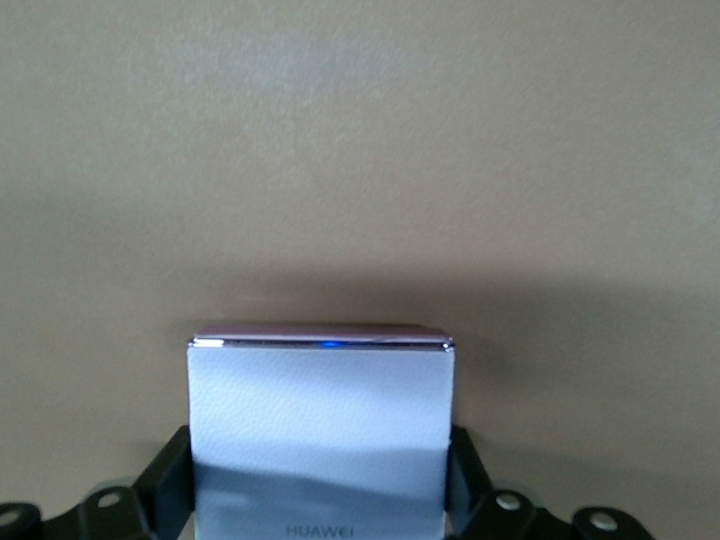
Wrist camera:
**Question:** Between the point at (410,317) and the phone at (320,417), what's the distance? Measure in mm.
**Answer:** roughly 39 millimeters

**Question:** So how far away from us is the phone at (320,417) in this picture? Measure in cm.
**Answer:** roughly 12.7 centimeters

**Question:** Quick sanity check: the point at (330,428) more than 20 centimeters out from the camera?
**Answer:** no

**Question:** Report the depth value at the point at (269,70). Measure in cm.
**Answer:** roughly 13.2 centimeters

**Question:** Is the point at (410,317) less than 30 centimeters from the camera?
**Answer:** yes

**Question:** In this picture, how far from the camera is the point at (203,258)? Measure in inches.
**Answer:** roughly 5.6 inches

